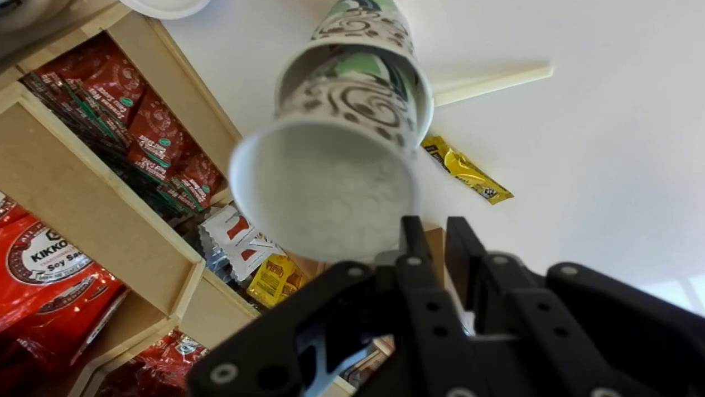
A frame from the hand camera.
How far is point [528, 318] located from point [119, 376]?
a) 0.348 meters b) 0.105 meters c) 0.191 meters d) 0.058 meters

a

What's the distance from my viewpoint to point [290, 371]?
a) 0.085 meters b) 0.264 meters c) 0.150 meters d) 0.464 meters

a

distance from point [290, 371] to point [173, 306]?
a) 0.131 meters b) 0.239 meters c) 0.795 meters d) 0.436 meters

b

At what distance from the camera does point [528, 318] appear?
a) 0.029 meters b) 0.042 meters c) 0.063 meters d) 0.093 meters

d

